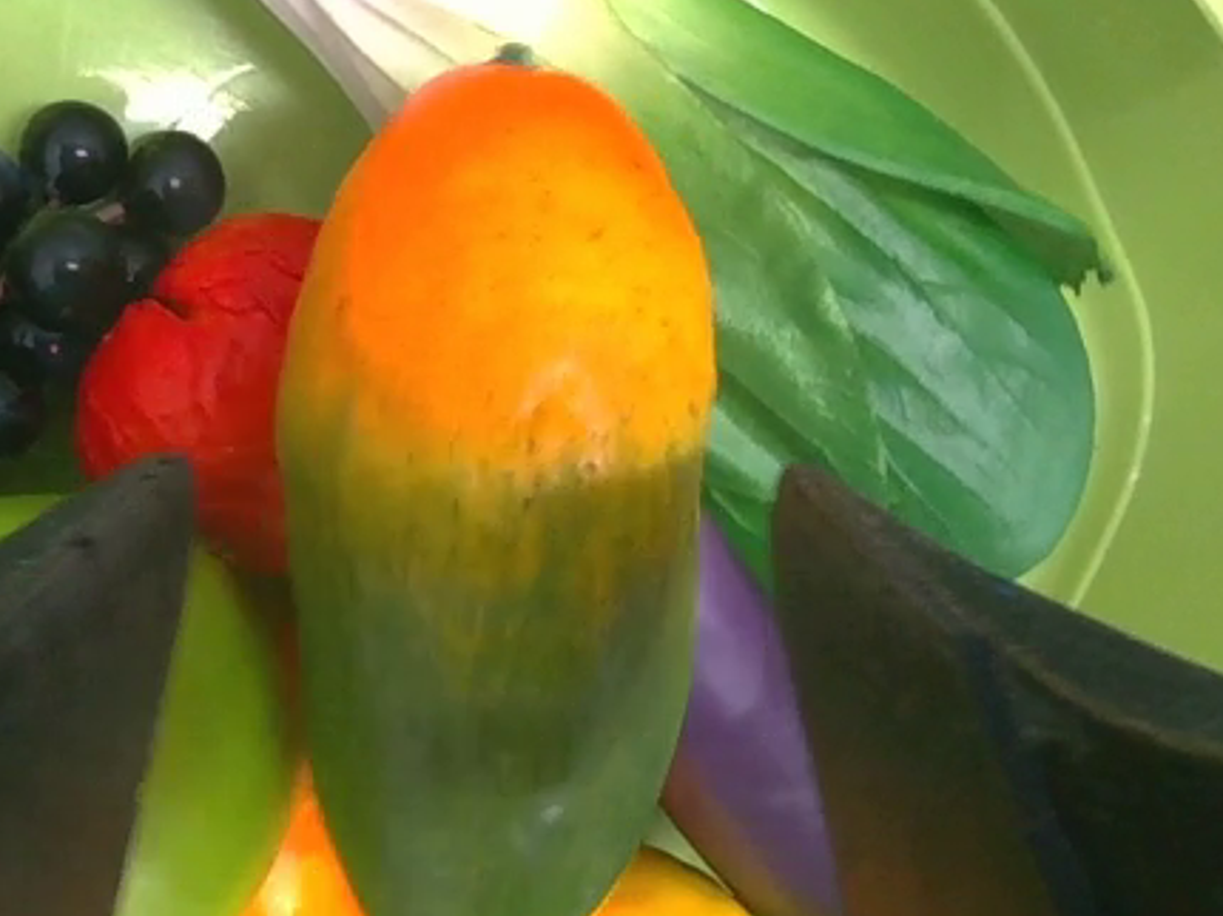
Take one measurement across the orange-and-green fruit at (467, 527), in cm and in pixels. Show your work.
Real size ≈ 5.1 cm
Edge pixels: (289, 512), (691, 548)
Size in pixels = √((691 − 289)² + (548 − 512)²) = 404 px
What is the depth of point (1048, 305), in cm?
22.1
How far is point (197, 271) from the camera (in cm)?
19.0
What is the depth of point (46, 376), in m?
0.202
